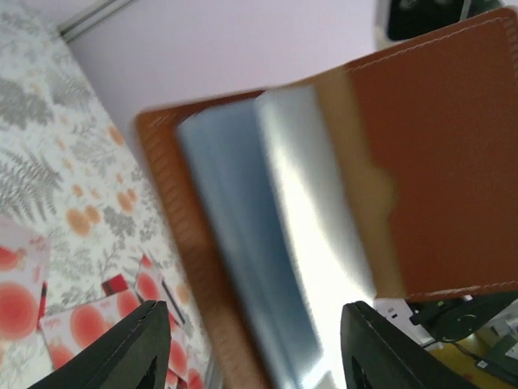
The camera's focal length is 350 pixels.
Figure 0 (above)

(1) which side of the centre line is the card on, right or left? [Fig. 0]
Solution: left
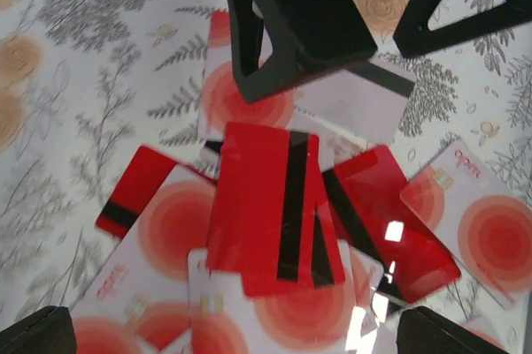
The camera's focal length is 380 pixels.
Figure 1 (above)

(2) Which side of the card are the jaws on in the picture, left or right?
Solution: left
